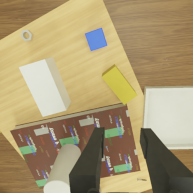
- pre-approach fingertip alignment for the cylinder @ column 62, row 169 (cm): 8.8 to the left, then 11.7 down
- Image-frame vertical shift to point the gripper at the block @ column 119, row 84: up
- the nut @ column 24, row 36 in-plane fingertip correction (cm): 15.5 to the left, then 8.8 up
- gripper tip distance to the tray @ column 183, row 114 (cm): 22.7
